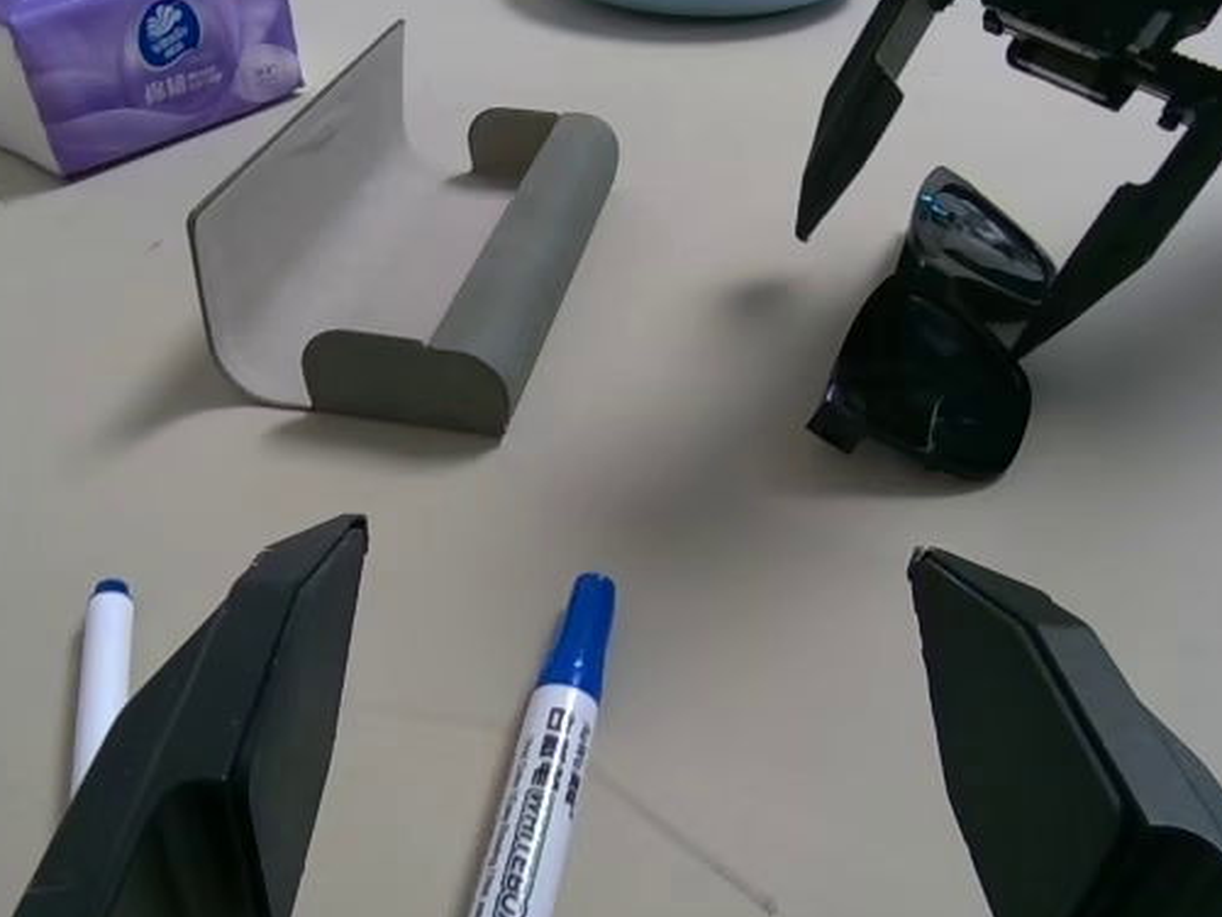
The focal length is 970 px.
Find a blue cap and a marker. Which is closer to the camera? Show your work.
Blue cap: at (579, 657), depth ≈ 20.2 cm
Marker: at (535, 823), depth ≈ 17.5 cm
Compare the depths: 17.5 < 20.2
Closer to the camera: marker
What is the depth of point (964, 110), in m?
0.419
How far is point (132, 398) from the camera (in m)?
0.284
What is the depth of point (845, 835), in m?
0.186
